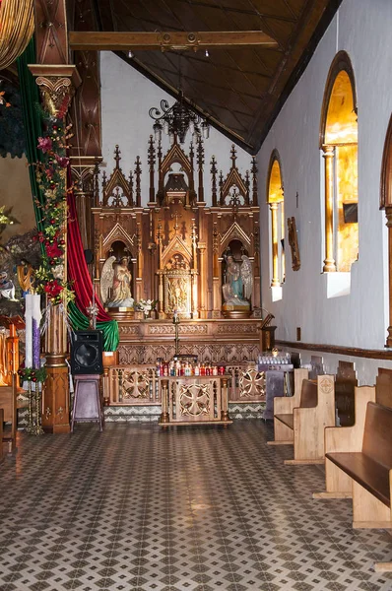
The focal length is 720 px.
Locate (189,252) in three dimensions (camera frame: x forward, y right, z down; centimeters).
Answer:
(1428, -13, -85)

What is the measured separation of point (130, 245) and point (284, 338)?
3.95 meters

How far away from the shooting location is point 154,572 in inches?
159

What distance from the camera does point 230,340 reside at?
13594 mm

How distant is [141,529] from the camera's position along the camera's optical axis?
4898mm

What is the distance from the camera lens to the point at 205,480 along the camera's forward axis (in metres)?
6.43

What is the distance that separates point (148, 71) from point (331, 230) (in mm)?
7565

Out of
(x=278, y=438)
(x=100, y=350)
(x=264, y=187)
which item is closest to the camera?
(x=278, y=438)

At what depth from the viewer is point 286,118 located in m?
11.2

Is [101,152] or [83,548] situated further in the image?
[101,152]

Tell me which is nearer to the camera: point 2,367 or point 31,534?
point 31,534

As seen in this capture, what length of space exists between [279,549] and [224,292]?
32.8 feet

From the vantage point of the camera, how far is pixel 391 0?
236 inches

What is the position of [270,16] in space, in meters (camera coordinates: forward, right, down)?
(9.13, 0.94, -3.53)

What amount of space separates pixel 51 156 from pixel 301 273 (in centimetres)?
385

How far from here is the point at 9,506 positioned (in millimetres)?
5613

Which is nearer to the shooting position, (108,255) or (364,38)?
(364,38)

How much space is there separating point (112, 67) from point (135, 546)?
12.3 m

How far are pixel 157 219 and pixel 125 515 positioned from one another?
9.54 meters

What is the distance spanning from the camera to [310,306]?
9844mm

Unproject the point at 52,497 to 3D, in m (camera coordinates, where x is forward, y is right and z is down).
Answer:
(5.90, -1.17, 1.65)

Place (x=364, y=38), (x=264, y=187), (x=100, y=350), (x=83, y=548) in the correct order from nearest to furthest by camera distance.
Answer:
(x=83, y=548) → (x=364, y=38) → (x=100, y=350) → (x=264, y=187)

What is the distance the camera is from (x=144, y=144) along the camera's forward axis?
1473cm
